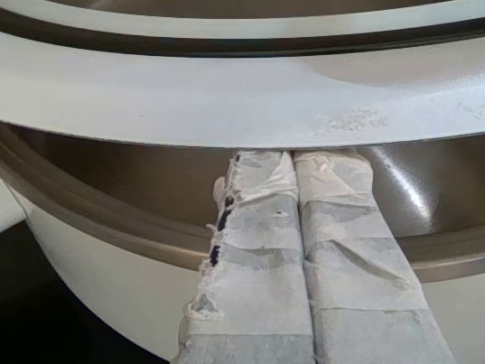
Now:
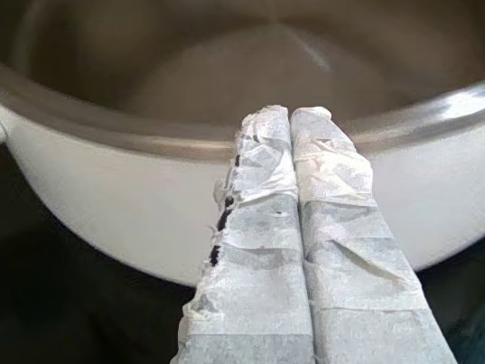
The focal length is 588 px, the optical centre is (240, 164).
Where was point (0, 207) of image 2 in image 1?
[12, 275]
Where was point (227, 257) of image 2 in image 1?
on the gripper
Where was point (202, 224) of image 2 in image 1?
hidden
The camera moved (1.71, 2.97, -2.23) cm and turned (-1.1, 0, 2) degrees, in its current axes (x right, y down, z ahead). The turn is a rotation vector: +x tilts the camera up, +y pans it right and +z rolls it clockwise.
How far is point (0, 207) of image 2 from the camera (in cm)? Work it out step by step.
Match in image 1: (12, 275)
Lens distortion: small
Without the rotation = (12, 275) rotated by (1.1, 0, -2) degrees = (17, 271)
Shift in y = 271 - 207 = 64 px
Pixels from centre = 271 - 164 = 107 px
Depth = (focal length × move down - pixels from centre × move ahead) / shift = (588 × 2.97 - 107 × (-2.23)) / 64 = (1746.36 - (-238.61)) / 64 = 1984.97 / 64 = 31.0 cm
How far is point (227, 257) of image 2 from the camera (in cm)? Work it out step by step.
Match in image 1: it moves with the camera, so can't triangulate
Depth by eye ≈ 8.5 cm
